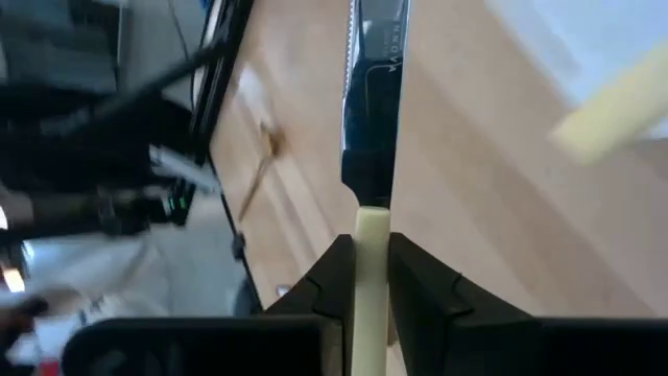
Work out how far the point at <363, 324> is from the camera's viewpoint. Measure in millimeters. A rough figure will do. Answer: 99
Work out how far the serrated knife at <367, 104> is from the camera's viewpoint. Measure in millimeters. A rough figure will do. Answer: 92
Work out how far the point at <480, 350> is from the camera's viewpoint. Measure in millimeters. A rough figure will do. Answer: 49
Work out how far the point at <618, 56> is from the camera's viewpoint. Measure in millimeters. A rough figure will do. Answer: 172
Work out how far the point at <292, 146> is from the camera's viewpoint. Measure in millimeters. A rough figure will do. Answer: 431
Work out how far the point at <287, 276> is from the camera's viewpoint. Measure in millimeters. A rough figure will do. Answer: 453
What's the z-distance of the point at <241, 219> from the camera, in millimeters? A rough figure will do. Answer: 572
